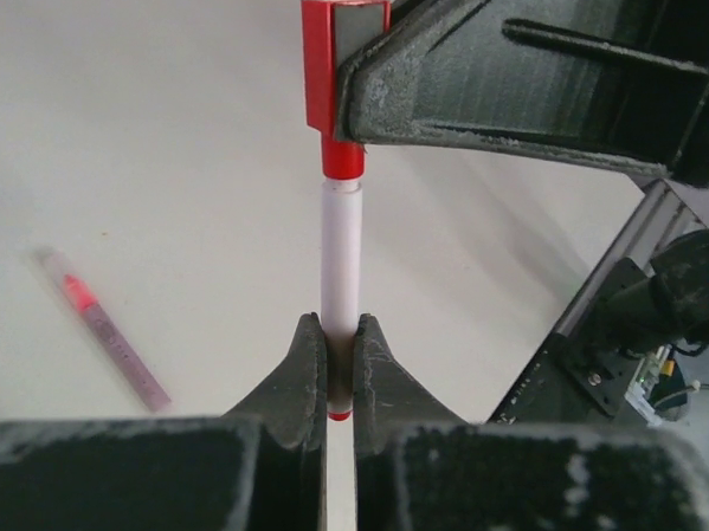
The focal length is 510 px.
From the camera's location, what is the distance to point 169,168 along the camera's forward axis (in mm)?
377

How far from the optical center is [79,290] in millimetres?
307

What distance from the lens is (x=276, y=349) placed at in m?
0.349

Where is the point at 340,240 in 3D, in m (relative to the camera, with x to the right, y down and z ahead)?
(-0.003, -0.005, 0.112)

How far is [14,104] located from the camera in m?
0.346

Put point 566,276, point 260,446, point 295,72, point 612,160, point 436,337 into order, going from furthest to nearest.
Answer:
point 566,276, point 295,72, point 436,337, point 612,160, point 260,446

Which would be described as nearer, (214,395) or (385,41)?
(385,41)

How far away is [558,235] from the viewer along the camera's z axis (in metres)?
0.551

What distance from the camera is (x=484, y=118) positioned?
10.7 centimetres

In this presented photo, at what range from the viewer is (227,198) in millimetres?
387

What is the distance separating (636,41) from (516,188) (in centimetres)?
45.6

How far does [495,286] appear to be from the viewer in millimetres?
472

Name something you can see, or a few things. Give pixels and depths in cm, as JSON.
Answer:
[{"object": "red cap", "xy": [316, 63], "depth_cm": 9.4}, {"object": "white pen", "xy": [342, 246], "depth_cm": 11.2}]

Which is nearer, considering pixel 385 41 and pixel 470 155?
pixel 385 41

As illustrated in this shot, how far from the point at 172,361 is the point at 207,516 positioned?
12.06 inches

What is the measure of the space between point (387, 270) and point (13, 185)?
0.272 metres

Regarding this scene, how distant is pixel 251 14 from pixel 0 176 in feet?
0.941

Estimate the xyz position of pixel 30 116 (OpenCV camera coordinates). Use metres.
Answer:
(-0.225, -0.103, 0.347)
